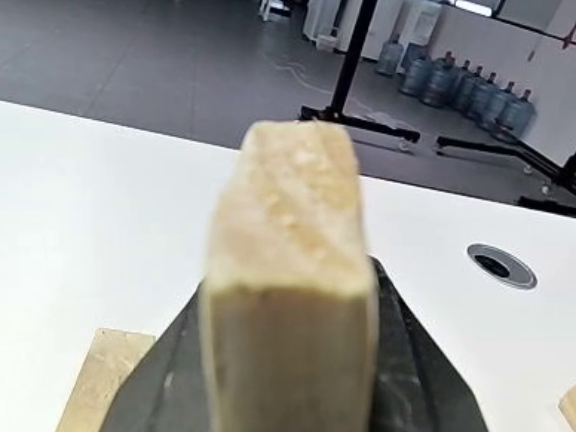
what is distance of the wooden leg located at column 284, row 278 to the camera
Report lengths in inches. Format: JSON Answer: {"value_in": 1.8}
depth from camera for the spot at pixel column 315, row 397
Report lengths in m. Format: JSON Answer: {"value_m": 0.047}
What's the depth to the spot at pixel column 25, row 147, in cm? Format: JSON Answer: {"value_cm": 32.5}
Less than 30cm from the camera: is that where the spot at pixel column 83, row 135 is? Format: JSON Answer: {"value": false}
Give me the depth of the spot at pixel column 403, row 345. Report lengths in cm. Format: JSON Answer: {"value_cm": 6.0}
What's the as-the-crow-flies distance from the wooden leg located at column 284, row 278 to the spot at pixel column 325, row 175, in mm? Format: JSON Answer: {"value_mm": 21}
